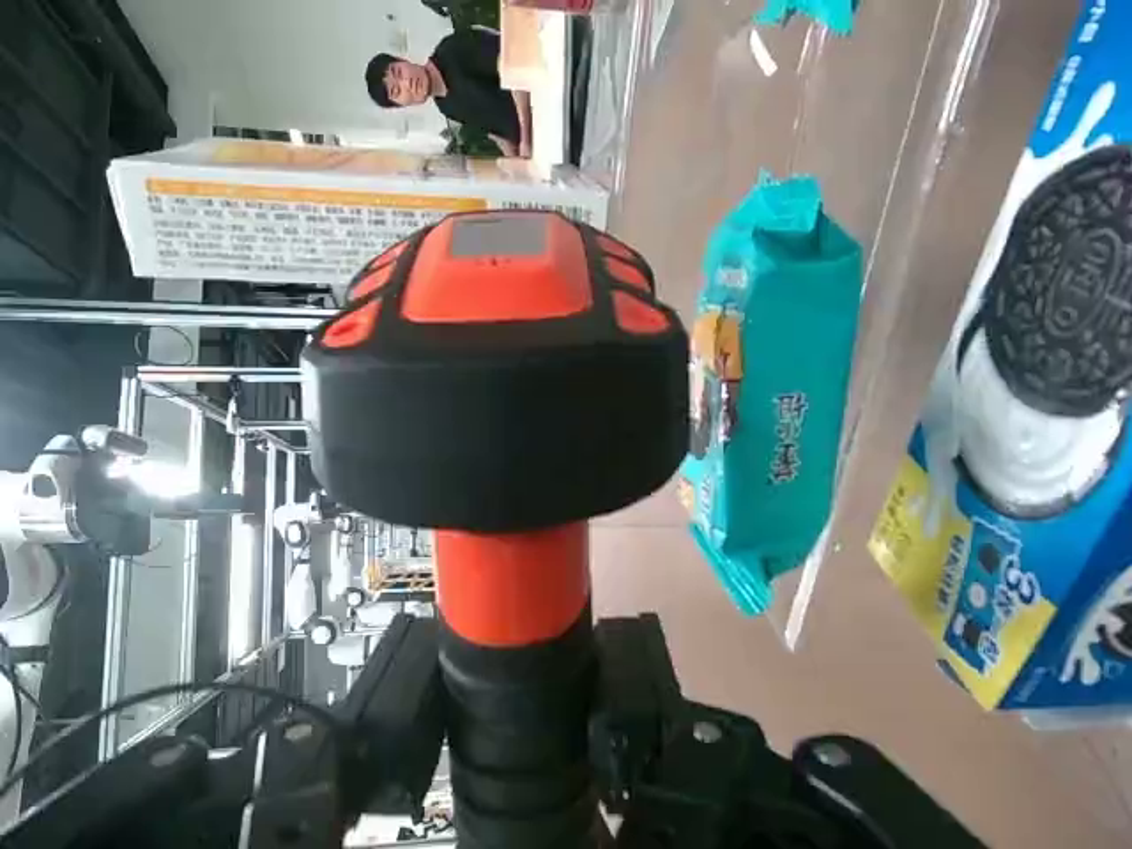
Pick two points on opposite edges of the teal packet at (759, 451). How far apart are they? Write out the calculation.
Real size ≈ 12.4 cm
Edge pixels: (738, 607), (796, 178)
Size in the image = √((796 − 738)² + (607 − 178)²) = 433 px
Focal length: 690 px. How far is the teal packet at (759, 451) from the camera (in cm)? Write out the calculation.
Depth = focal length × real size ÷ size in the image = 690 × 12.4 ÷ 433 = 19.8 cm
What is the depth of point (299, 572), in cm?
277.4
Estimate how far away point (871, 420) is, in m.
0.308
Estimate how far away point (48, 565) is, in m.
0.824
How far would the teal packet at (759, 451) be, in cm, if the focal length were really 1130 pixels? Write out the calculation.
Depth = focal length × real size ÷ size in the image = 1130 × 12.4 ÷ 433 = 32.4 cm
